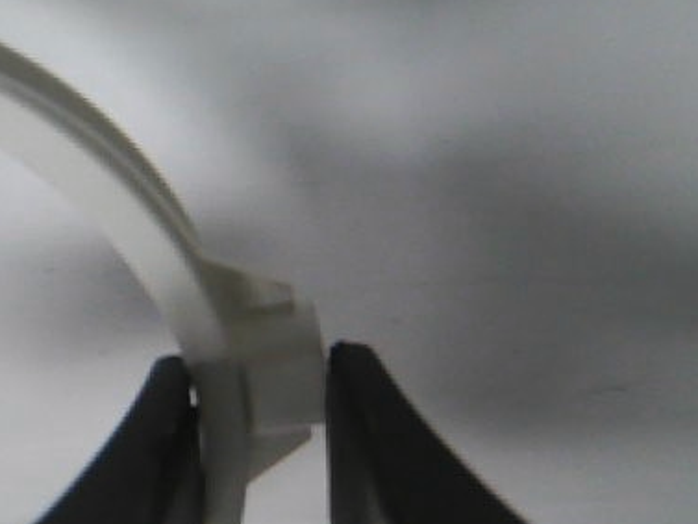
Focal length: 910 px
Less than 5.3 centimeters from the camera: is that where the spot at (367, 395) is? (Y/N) N.
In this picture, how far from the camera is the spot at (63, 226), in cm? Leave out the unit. 16.7
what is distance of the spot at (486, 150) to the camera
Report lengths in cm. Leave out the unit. 16.6
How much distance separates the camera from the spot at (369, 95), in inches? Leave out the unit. 6.3
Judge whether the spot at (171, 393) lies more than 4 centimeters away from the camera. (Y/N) Y.
